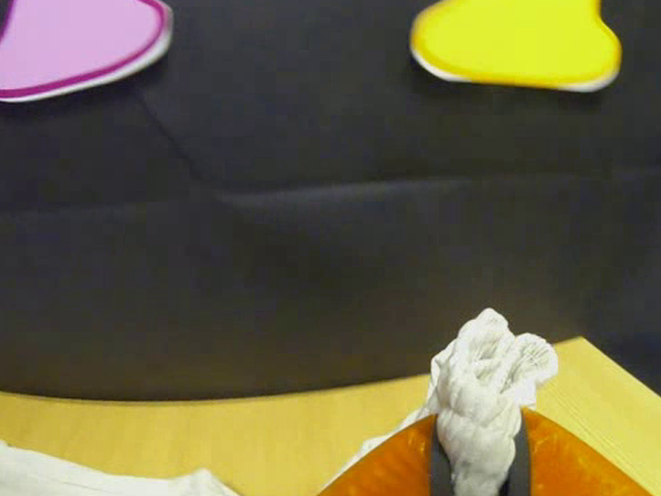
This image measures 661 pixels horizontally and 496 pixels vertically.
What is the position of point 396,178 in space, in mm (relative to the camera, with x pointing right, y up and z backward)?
(43, 52, -283)

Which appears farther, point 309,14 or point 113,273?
point 113,273

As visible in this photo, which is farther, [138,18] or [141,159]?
[141,159]

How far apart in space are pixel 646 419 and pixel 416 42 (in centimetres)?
39.7

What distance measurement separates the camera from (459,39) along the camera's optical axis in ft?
0.770

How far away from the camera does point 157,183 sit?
10.59 inches

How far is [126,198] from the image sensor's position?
27.2 cm

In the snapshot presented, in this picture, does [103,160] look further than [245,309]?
No

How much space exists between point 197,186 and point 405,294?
182mm

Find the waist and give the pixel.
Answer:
(486,388)

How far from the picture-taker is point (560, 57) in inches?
9.56

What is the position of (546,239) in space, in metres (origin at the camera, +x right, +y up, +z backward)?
(0.175, 0.007, -0.323)

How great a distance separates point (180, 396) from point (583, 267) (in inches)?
16.00

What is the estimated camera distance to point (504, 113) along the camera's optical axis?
0.867 ft

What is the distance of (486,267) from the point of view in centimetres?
33.2

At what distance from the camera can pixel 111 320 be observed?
327mm

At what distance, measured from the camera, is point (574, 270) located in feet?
1.140

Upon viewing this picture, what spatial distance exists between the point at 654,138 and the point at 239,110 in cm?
33.2
